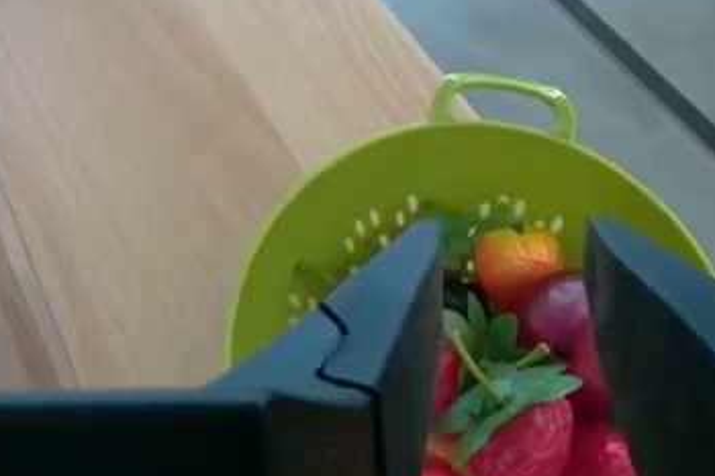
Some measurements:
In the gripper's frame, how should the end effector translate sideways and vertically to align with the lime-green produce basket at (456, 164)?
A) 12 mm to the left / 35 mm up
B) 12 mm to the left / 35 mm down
B) 12 mm to the left / 35 mm down
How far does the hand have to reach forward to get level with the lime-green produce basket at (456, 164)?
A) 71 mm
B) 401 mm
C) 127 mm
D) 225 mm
C) 127 mm
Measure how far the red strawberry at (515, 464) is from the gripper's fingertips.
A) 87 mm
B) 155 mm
A) 87 mm
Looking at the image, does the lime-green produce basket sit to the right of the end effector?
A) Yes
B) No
B) No
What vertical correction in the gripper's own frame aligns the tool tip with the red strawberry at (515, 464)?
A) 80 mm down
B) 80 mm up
A) 80 mm down
